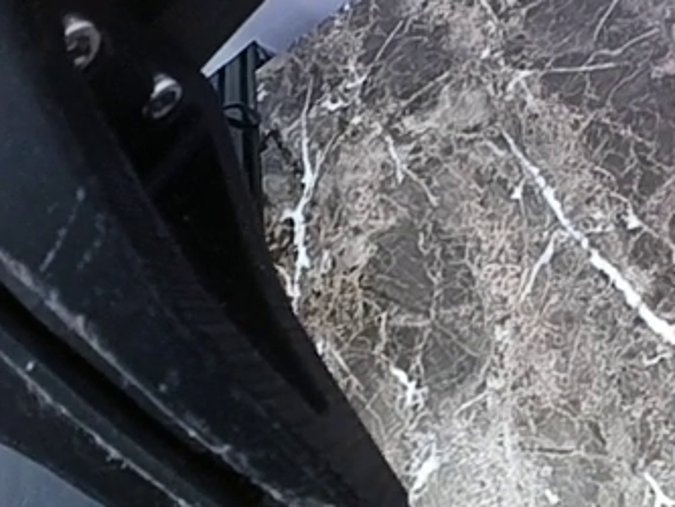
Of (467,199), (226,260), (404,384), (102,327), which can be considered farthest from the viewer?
(467,199)

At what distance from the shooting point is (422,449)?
0.317 meters

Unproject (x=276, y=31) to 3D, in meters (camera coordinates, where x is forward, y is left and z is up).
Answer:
(0.657, 0.061, 0.217)

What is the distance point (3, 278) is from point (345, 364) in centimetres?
32.5

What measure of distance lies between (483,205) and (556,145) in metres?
0.052

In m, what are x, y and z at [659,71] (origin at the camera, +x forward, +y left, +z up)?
(0.336, -0.172, 0.097)

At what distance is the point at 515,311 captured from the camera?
32.4 cm

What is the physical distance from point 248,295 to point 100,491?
0.109ft

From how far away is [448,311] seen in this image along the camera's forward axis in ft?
1.146

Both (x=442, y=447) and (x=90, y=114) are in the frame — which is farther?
(x=442, y=447)

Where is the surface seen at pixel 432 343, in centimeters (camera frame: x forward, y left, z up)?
(34.6, -4.8, -4.6)

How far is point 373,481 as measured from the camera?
0.071 meters

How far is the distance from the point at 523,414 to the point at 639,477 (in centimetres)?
6.2

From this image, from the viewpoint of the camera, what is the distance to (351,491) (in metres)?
0.065

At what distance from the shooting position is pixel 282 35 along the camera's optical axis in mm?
663

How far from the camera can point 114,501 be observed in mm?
63

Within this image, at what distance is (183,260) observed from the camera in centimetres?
6.6

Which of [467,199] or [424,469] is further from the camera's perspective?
[467,199]

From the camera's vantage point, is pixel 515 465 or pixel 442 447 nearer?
pixel 515 465

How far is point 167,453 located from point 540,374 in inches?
10.28

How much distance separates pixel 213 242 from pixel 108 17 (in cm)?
3.3

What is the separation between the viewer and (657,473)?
24.1cm

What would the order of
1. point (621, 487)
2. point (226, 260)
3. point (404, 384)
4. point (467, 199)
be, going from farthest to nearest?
point (467, 199)
point (404, 384)
point (621, 487)
point (226, 260)
